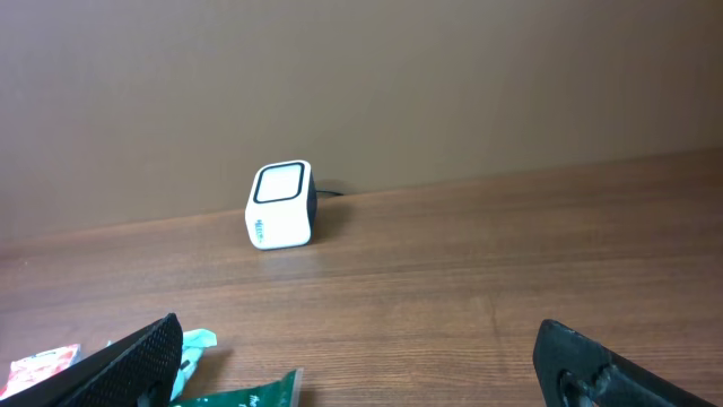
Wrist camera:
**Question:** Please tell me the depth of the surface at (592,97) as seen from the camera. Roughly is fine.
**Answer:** roughly 21 inches

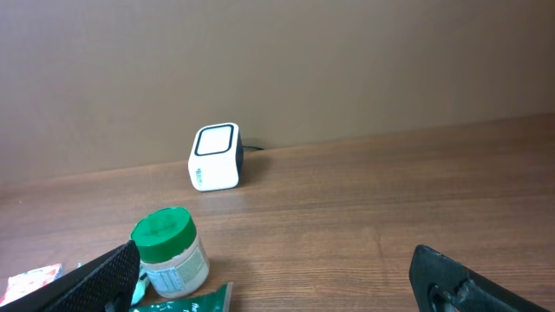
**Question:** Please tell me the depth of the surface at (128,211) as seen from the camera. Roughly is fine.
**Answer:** roughly 20 inches

